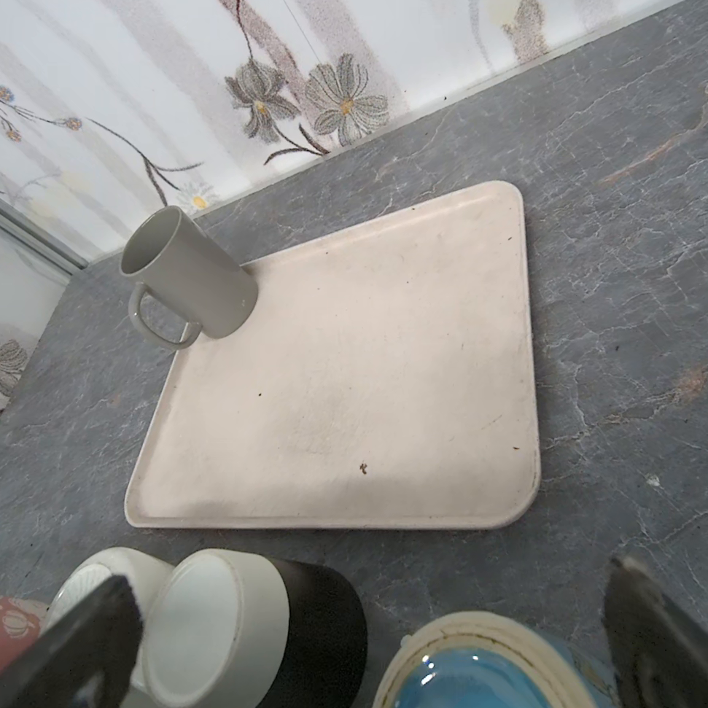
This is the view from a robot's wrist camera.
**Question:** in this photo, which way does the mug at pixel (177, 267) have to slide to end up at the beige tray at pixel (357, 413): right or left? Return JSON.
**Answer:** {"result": "right"}

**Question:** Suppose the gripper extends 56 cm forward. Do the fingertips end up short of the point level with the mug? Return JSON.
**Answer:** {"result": false}

